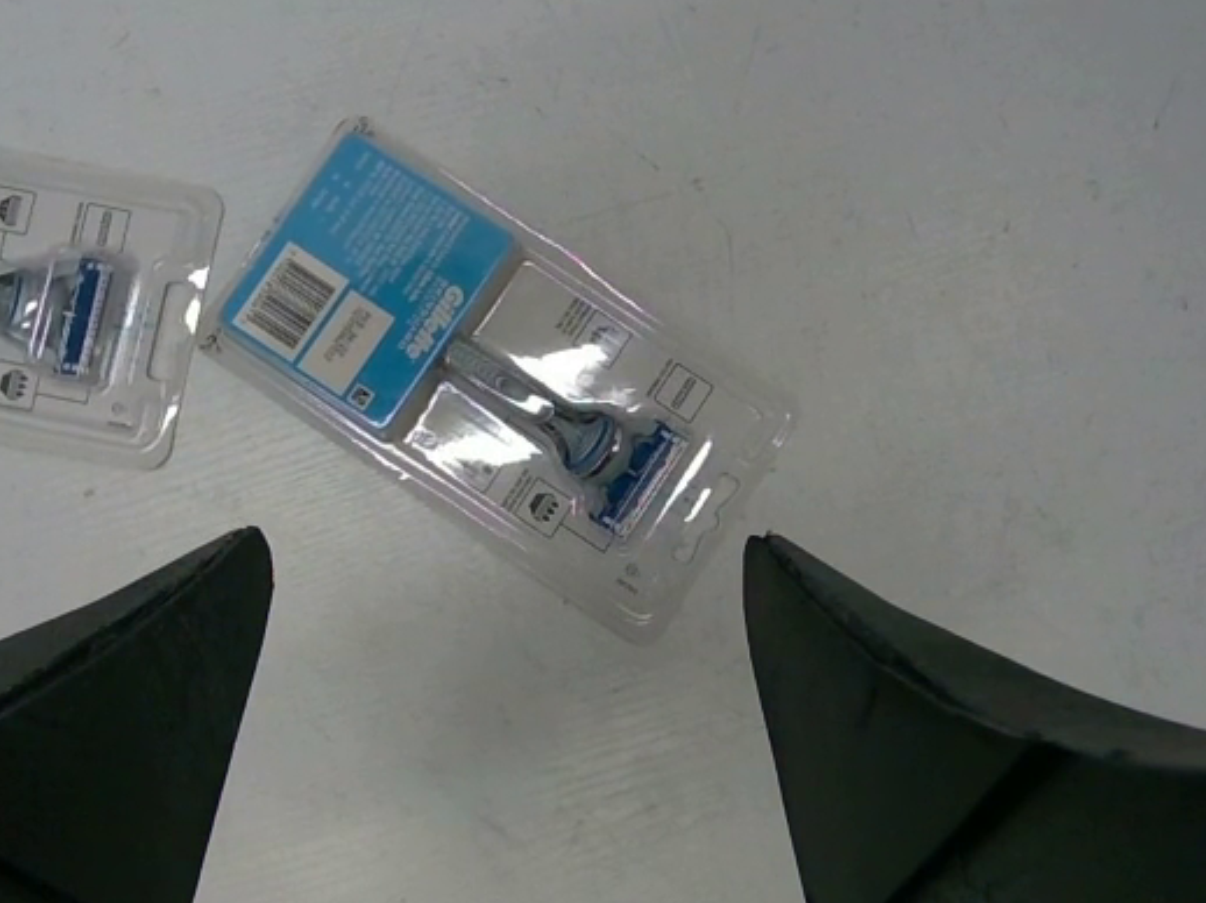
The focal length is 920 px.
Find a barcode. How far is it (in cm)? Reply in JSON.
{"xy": [289, 303], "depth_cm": 30.5}
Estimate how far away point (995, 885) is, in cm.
6.8
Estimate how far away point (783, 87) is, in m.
0.34
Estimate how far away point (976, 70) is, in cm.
33.9
